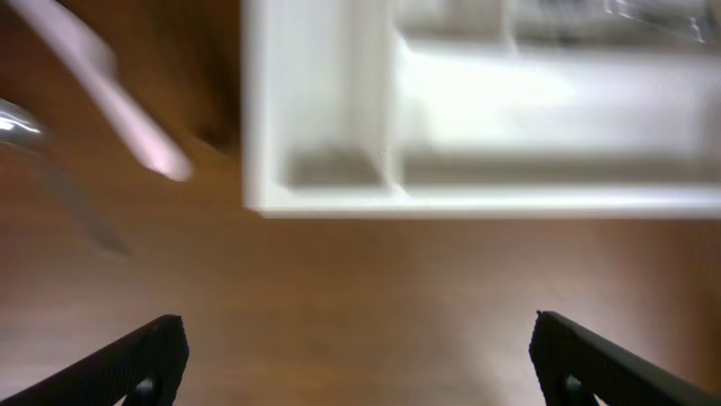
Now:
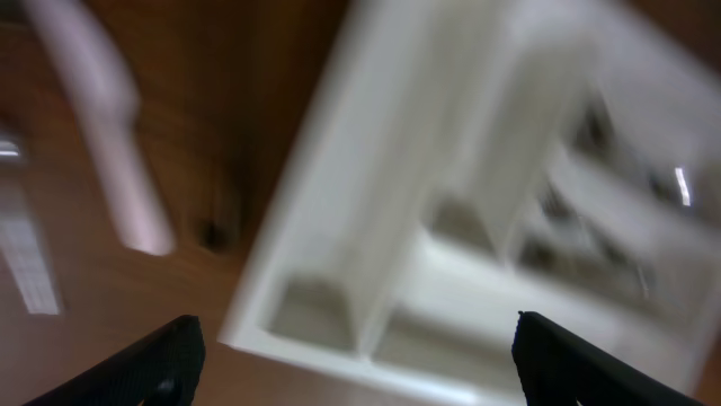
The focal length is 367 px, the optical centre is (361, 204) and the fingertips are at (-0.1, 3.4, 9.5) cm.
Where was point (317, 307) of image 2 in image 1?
[337, 170]
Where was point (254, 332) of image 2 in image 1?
[274, 188]
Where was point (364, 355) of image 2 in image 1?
[394, 185]
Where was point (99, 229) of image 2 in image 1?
[120, 162]
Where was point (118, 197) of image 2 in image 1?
[124, 127]
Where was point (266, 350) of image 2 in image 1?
[294, 205]
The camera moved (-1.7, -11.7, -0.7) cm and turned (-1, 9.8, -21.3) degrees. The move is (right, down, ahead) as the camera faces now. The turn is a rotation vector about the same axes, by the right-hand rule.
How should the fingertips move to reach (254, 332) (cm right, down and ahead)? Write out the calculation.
Same point in image 1: (274, 188)
Lens distortion: small
With the camera's turn undone = (274, 188) rotated by (1, -9.8, 21.3) degrees = (219, 136)
Shift in y = 136 - 332 = -196 px
Pixels from centre = 136 - 204 = -68 px
Depth = (focal length · move down - pixels from centre · move ahead) / shift = (367 · (-11.7) - (-68) · (-0.7)) / (-196) = (-4293.9 - 47.6) / (-196) = -4341.5 / (-196) = 22.2 cm
Right of the camera = (x - centre x) · depth / focal length = (254 - 361) · 22.2 / 367 = -6.5 cm
Down from the camera = (y - centre y) · depth / focal length = (332 - 204) · 22.2 / 367 = 7.7 cm
From the fingertips = (right, down, depth) - fingertips = (-6.5, 7.7, 22.2) - (-0.1, 3.4, 9.5) = (-6.4, 4.3, 12.7) cm
If I closed now, would that point be between the fingertips? no
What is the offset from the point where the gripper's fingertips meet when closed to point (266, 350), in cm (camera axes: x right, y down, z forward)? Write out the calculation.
Same point in image 1: (294, 205)
Lens distortion: small
With the camera's turn undone = (294, 205) rotated by (1, -9.8, 21.3) degrees = (234, 161)
Shift in y = 161 - 350 = -189 px
Pixels from centre = 161 - 204 = -43 px
Depth = (focal length · move down - pixels from centre · move ahead) / shift = (367 · (-11.7) - (-43) · (-0.7)) / (-189) = (-4293.9 - 30.1) / (-189) = -4324 / (-189) = 22.9 cm
Right of the camera = (x - centre x) · depth / focal length = (266 - 361) · 22.9 / 367 = -5.9 cm
Down from the camera = (y - centre y) · depth / focal length = (350 - 204) · 22.9 / 367 = 9.1 cm
From the fingertips = (right, down, depth) - fingertips = (-5.9, 9.1, 22.9) - (-0.1, 3.4, 9.5) = (-5.8, 5.7, 13.4) cm
If I closed now, would that point be between the fingertips? no
